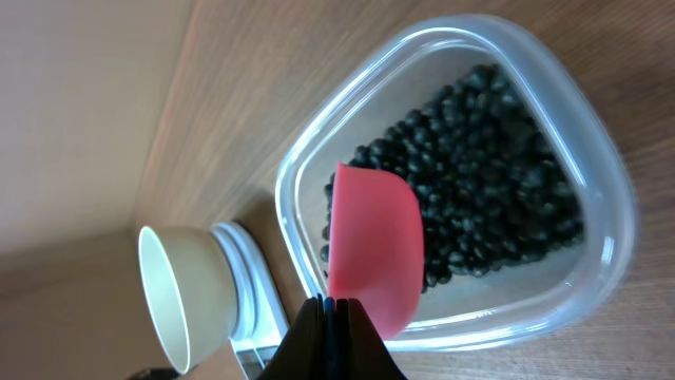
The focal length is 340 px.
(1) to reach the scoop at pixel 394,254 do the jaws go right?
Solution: Yes
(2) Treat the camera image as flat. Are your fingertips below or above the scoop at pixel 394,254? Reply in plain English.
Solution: In the camera image, the fingertips are below the scoop at pixel 394,254.
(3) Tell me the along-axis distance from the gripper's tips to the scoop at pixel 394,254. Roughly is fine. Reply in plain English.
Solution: Projected onto the approach axis, the distance from the fingertips to the scoop at pixel 394,254 comes to 3 centimetres.
